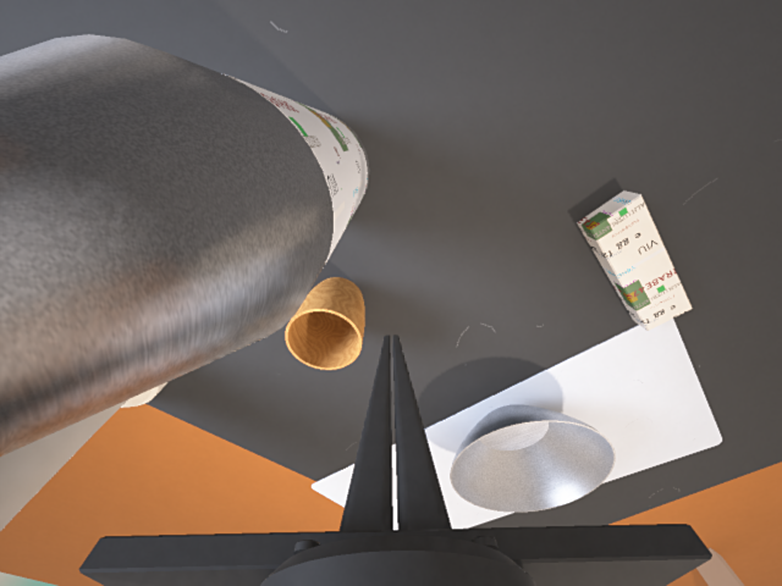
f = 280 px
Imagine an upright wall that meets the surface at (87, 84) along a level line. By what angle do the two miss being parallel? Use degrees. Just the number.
24
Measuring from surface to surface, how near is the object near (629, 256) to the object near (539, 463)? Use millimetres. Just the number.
83
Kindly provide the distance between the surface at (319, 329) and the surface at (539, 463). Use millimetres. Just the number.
261
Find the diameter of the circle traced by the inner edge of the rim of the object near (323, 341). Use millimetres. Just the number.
43
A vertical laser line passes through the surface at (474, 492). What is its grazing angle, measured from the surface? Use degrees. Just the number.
30
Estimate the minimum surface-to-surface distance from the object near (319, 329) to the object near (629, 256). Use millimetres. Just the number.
150
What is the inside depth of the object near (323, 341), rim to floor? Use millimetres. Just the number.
48
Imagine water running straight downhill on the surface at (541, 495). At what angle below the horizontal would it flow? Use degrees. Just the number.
58
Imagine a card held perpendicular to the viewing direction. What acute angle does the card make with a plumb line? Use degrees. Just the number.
61
